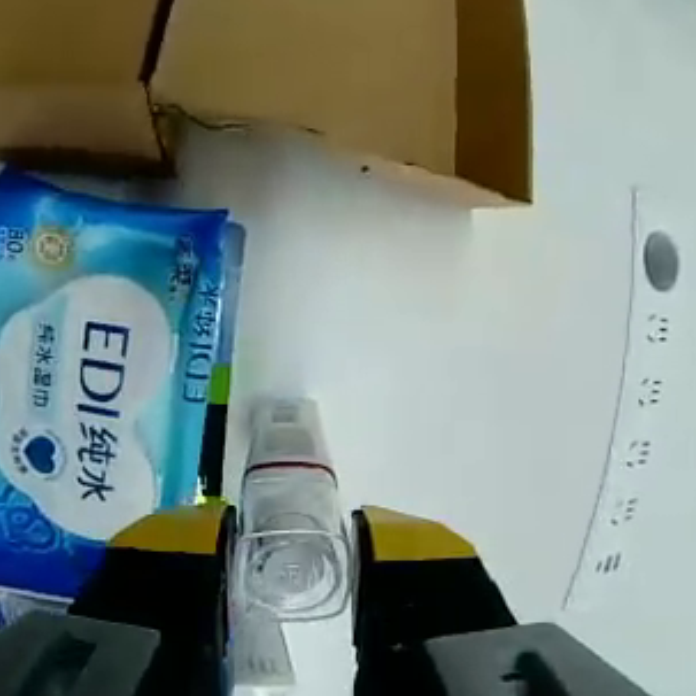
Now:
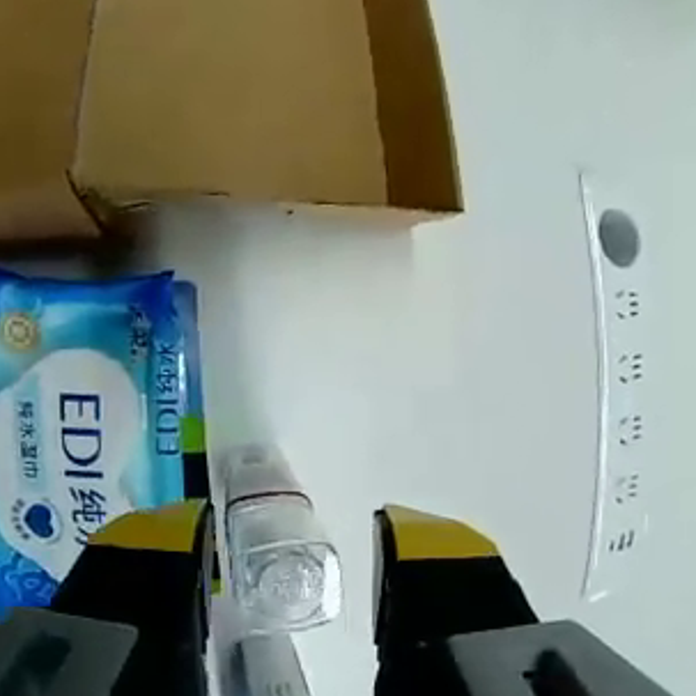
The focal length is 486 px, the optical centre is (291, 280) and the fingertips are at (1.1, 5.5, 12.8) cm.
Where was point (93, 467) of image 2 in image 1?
[109, 404]
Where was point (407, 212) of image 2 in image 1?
[481, 192]
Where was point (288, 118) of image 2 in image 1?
[372, 75]
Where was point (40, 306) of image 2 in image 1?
[80, 224]
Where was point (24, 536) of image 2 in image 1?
[21, 468]
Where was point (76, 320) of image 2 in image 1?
[118, 244]
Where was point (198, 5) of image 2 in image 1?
out of view
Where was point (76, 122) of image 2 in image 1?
[160, 36]
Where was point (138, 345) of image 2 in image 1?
[180, 282]
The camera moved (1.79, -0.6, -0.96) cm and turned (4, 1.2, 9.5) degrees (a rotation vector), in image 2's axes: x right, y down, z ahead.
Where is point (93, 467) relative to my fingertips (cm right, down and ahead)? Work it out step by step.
In image 1: (109, 404)
Lens distortion: too large to triangulate
Depth by eye ≈ 17.7 cm
Right of the camera ≈ -8.1 cm
Down from the camera ≈ 7.7 cm
From the fingertips = (right, down, depth) - fingertips = (-8.1, 7.7, 17.7) - (1.1, 5.5, 12.8) = (-9.2, 2.2, 4.9) cm
If I closed now, would that point be between the fingertips? no
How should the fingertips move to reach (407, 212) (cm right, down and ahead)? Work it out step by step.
In image 1: (481, 192)
Lens distortion: too large to triangulate
Depth by eye ≈ 19.2 cm
Right of the camera = (x - centre x) * depth / focal length = (407 - 291) * 19.2 / 486 = 4.6 cm
Down from the camera = (y - centre y) * depth / focal length = (212 - 280) * 19.2 / 486 = -2.7 cm
From the fingertips = (right, down, depth) - fingertips = (4.6, -2.7, 19.2) - (1.1, 5.5, 12.8) = (3.5, -8.2, 6.4) cm
If I closed now, would that point be between the fingertips? no
